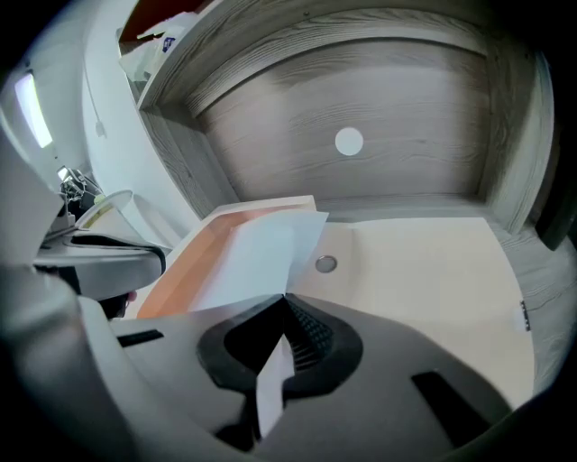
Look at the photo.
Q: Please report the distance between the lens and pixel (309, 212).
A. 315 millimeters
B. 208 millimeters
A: B. 208 millimeters
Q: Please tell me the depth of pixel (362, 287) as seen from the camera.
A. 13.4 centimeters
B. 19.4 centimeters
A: A. 13.4 centimeters
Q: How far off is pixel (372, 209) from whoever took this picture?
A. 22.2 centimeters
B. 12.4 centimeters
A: A. 22.2 centimeters
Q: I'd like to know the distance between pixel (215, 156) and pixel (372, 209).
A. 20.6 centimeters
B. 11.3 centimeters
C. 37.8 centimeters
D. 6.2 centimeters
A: C. 37.8 centimeters
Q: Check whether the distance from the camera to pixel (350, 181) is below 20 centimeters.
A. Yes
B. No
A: B. No
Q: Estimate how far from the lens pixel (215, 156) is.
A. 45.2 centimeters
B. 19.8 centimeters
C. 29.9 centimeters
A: C. 29.9 centimeters
